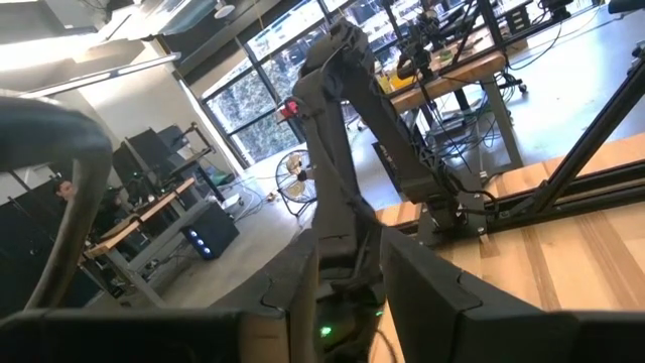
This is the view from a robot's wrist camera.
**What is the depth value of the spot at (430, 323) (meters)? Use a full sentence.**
Measured from the camera, the spot at (430, 323) is 0.07 m away.

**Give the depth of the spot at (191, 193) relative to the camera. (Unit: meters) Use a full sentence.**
Seen from the camera, the spot at (191, 193) lies at a depth of 3.81 m.

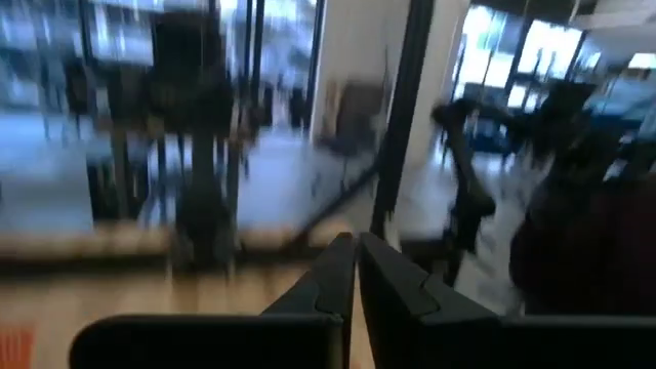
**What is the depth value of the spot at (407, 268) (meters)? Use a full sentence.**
Measured from the camera, the spot at (407, 268) is 0.08 m away.

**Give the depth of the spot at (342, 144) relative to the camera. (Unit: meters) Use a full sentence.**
Seen from the camera, the spot at (342, 144) lies at a depth of 3.55 m.

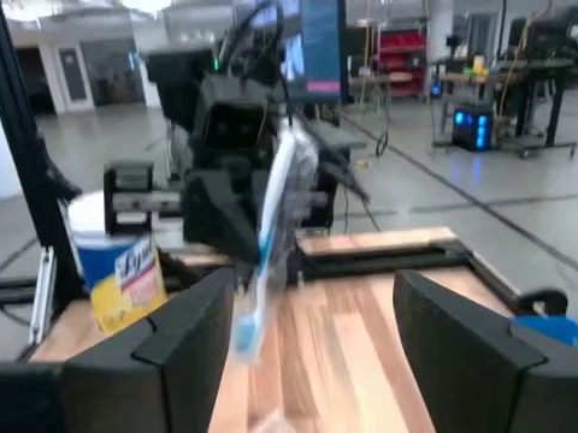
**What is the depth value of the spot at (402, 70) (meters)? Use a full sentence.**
Measured from the camera, the spot at (402, 70) is 5.61 m away.

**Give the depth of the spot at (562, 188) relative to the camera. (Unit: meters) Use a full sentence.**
Seen from the camera, the spot at (562, 188) lies at a depth of 3.25 m.

